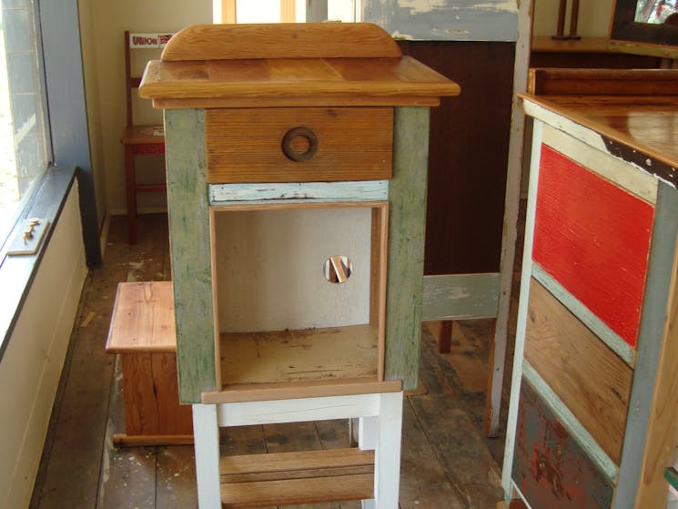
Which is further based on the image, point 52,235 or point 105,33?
point 105,33

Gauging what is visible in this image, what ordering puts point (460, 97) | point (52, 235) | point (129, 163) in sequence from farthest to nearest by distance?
point (129, 163) → point (52, 235) → point (460, 97)

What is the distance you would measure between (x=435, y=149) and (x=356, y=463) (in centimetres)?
87

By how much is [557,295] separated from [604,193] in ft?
0.92

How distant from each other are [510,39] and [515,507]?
1.19 m

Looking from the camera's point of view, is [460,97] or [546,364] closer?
[546,364]

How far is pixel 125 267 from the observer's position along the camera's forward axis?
151 inches

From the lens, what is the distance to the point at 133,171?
166 inches

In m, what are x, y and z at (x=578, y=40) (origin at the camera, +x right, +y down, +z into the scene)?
(1.38, -1.23, 4.67)

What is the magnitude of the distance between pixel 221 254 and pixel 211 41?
44 centimetres

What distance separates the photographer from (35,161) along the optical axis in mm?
3336

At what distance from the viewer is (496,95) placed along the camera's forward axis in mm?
2193

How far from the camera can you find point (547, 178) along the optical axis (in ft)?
5.39

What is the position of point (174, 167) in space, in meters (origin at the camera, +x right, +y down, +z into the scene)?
(-0.28, -0.15, 1.37)

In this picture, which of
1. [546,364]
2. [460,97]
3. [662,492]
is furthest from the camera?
[460,97]

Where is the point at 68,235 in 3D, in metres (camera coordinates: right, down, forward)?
(-1.12, -0.08, 3.36)

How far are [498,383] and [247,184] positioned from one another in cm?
133

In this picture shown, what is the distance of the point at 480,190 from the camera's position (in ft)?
7.46

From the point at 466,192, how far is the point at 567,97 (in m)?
0.64

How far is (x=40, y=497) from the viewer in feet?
7.04

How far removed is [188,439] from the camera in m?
2.40

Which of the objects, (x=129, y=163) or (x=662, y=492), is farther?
(x=129, y=163)

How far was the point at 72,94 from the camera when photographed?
11.8 feet
